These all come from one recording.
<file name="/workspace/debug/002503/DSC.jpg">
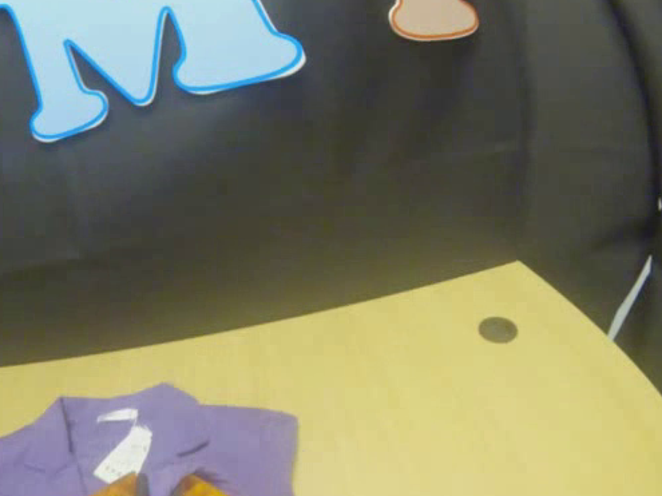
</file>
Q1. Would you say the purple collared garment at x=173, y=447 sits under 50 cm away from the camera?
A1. Yes.

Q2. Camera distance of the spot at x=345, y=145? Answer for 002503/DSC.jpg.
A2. About 51.1 cm.

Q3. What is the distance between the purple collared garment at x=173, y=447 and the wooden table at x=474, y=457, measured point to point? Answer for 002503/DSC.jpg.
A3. About 30.3 cm.

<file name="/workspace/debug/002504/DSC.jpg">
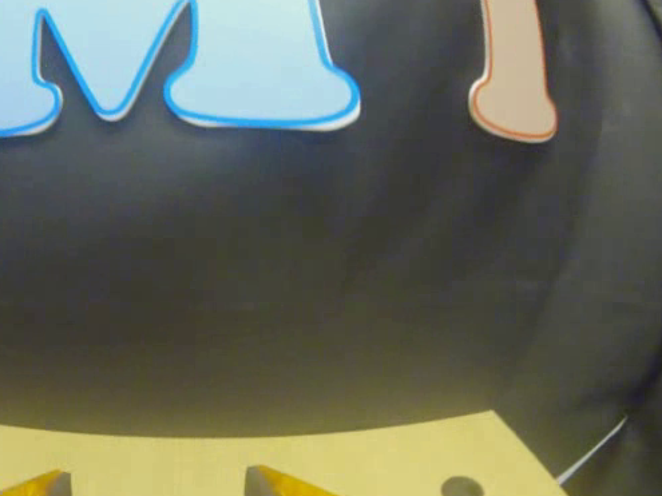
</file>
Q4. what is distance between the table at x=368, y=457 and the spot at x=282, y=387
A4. About 14.0 cm.

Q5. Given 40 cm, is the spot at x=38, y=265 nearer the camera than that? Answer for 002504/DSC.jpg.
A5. Yes.

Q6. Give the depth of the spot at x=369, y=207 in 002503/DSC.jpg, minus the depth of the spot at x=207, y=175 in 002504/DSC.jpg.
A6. 24.0 cm.

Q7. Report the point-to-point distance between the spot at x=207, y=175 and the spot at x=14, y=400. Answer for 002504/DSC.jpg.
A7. About 31.9 cm.

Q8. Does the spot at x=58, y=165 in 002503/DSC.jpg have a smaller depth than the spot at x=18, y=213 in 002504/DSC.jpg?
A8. No.

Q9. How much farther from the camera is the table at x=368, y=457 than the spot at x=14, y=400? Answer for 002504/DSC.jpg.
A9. About 10.7 cm.

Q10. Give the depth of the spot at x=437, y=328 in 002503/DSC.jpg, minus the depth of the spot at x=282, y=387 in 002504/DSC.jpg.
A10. 14.6 cm.

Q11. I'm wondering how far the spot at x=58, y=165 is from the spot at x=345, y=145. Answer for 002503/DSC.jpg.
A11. About 34.9 cm.

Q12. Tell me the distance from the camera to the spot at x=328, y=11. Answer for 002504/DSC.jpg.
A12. About 31.1 cm.

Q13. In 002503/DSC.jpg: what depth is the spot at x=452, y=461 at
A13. About 35.5 cm.

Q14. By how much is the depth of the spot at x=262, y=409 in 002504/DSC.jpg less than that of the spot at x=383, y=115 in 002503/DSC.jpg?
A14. 10.8 cm.

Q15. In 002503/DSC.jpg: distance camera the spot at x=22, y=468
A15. About 30.4 cm.

